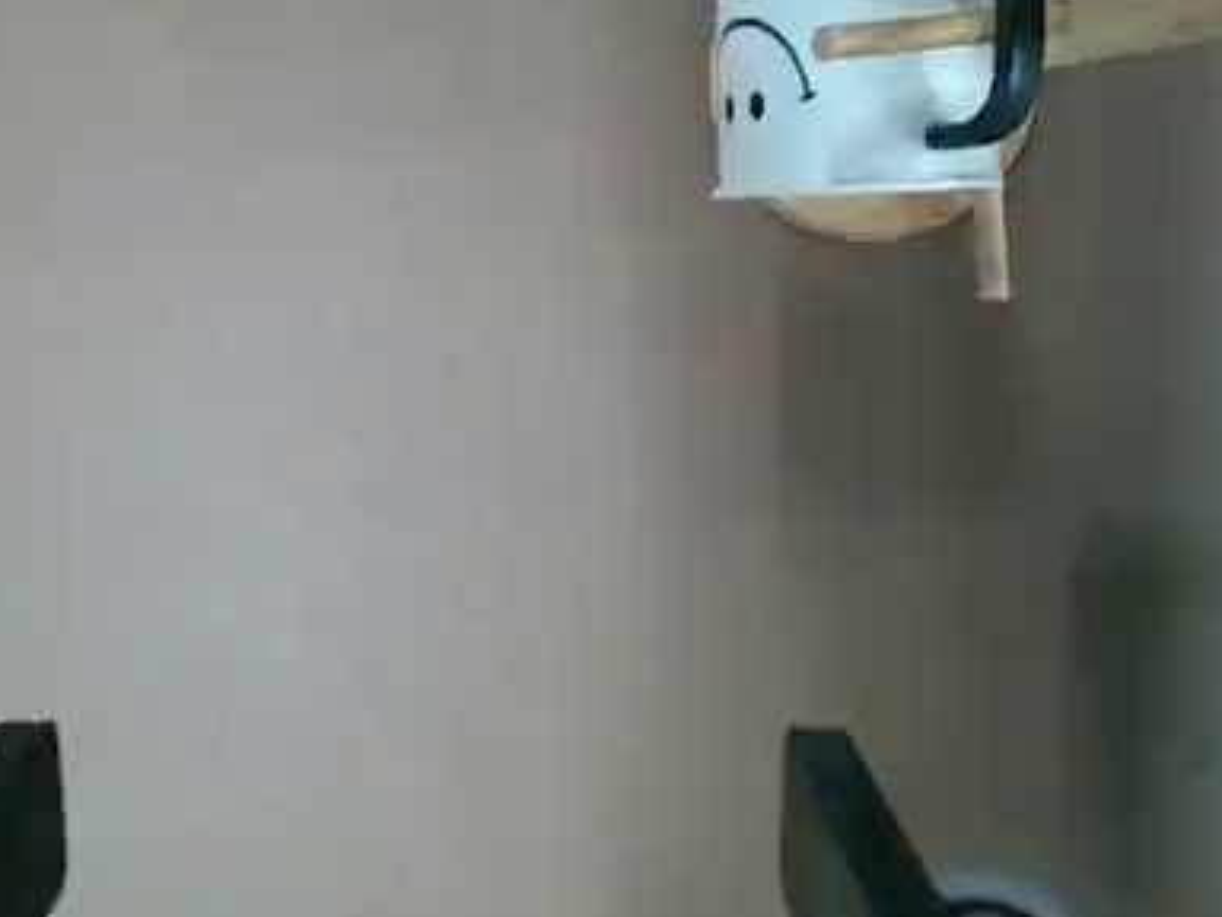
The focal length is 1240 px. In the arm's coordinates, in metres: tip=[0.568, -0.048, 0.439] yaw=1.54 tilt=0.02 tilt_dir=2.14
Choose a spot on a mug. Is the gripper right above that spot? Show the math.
Mug: at (905, 122)
Where the gripper would land: (476, 348)
Gap right in the image: about 0.121 m
Gap up in the image: about 0.091 m
Image right, in the arm's axes = (cos(yaw), sin(yaw)) = (cos(1.54), sin(1.54)) = (0.031, 1.000)
Image up, in the arm's axes = (-sin(yaw), cos(yaw)) = (-1.000, 0.031)
Move = gap right * image right + gap up * image up = 0.121 * (0.031, 1.000) + 0.091 * (-1.000, 0.031) = (-0.087, 0.124) m
Goal = tip + move = (0.568, -0.048) + (-0.087, 0.124) = (0.481, 0.076) m
Distance to move = sqrt((-0.087)^2 + 0.124^2) = 0.151 m
Lined up (within 0.02 m)? 0.151 >= 0.02, so no
